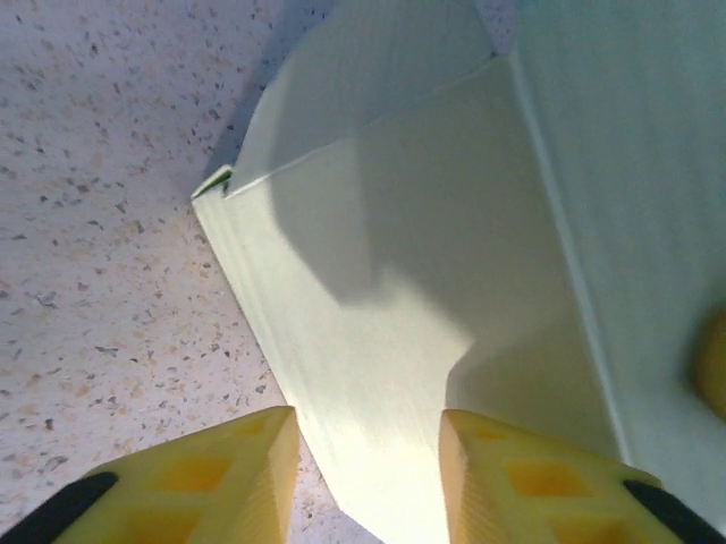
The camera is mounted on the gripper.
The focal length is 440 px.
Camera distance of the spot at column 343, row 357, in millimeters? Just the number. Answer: 130
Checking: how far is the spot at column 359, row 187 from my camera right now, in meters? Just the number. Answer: 0.092
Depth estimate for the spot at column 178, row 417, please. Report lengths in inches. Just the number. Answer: 6.3
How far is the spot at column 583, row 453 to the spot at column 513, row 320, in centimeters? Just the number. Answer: 2.4
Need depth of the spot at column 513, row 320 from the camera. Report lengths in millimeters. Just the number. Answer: 77
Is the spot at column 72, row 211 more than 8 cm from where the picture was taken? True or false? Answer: True.
